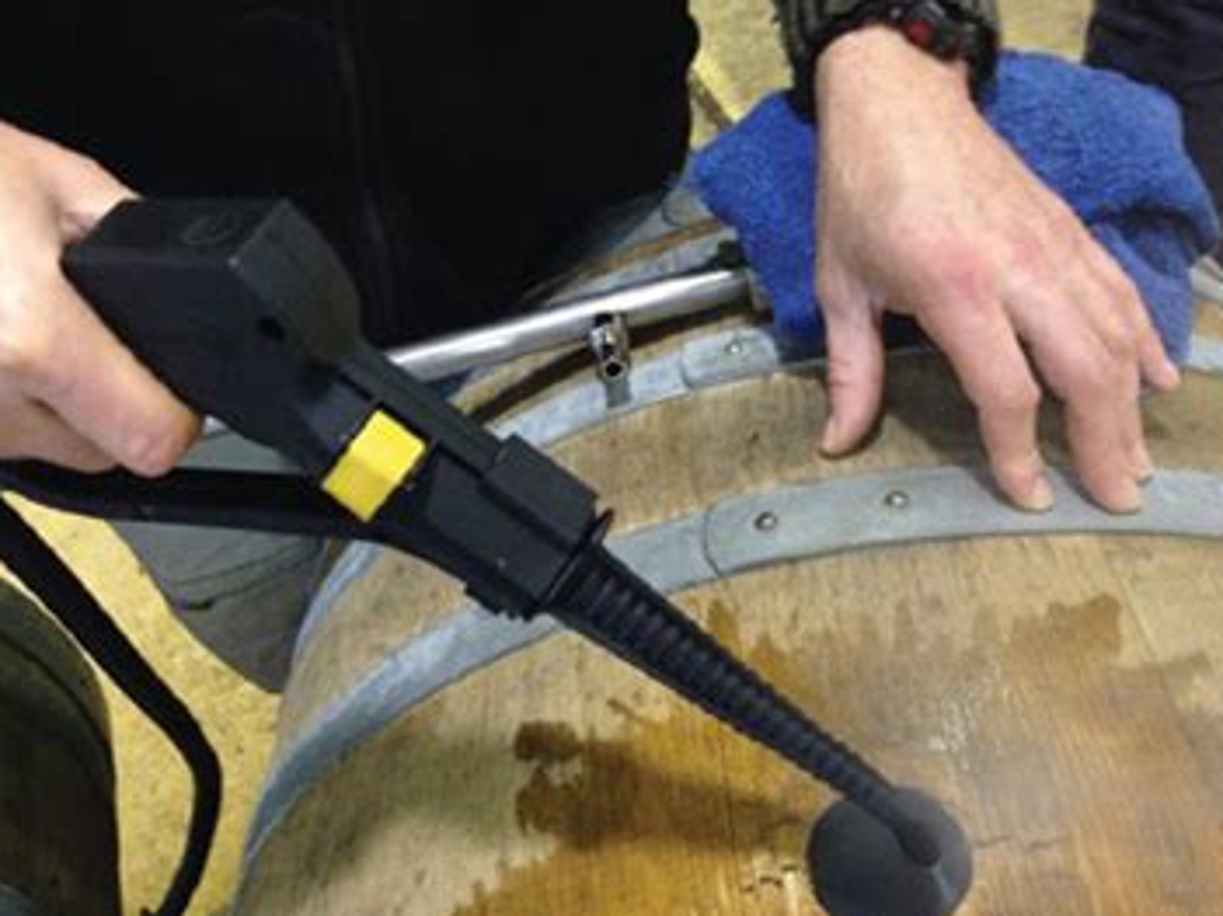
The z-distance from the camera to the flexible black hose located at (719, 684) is 903 millimeters.
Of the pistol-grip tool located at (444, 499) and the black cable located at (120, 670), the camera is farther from the black cable.
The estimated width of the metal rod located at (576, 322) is 19 millimeters.
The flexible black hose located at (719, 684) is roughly 21 millimeters across.
